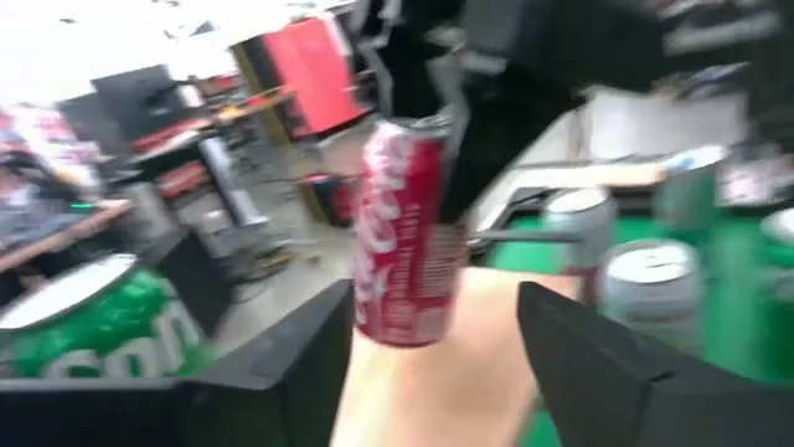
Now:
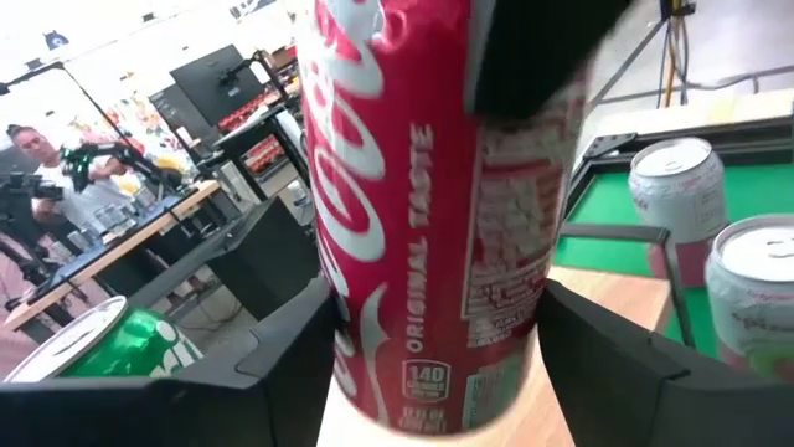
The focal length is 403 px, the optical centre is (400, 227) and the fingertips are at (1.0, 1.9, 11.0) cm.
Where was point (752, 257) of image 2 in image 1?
[635, 269]
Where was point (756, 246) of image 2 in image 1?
[638, 261]
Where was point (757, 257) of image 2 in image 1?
[638, 269]
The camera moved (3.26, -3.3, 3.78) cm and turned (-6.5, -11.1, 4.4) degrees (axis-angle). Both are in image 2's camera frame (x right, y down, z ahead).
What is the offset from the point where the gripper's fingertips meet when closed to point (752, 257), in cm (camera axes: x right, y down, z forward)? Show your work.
Same point in image 1: (635, 269)
Lens distortion: small
Without the rotation = (635, 269) rotated by (6.5, 11.1, -4.4) degrees = (755, 202)
Disparity in y = 202 − 257 = -55 px
Pixels from centre = 202 − 227 = -25 px
Depth = (focal length × move down − pixels from centre × move ahead) ÷ disparity = (403 × (-3.3) − (-25) × 3.78) ÷ (-55) = (-1329.9 − (-94.5)) ÷ (-55) = -1235.4 ÷ (-55) = 22.5 cm
Right of the camera ≈ 19.9 cm
Down from the camera ≈ 1.7 cm
Offset = (right, down, depth) − fingertips = (19.9, 1.7, 22.5) − (1.0, 1.9, 11.0) = (18.9, -0.2, 11.5) cm
Between the fingers? no
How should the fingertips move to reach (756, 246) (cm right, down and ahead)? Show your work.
Same point in image 1: (638, 261)
Lens distortion: small
Without the rotation = (638, 261) rotated by (6.5, 11.1, -4.4) degrees = (759, 192)
Disparity in y = 192 − 246 = -54 px
Pixels from centre = 192 − 227 = -35 px
Depth = (focal length × move down − pixels from centre × move ahead) ÷ disparity = (403 × (-3.3) − (-35) × 3.78) ÷ (-54) = (-1329.9 − (-132.3)) ÷ (-54) = -1197.6 ÷ (-54) = 22.2 cm
Right of the camera ≈ 19.9 cm
Down from the camera ≈ 1.1 cm
Offset = (right, down, depth) − fingertips = (19.9, 1.1, 22.2) − (1.0, 1.9, 11.0) = (18.9, -0.8, 11.2) cm
Between the fingers? no
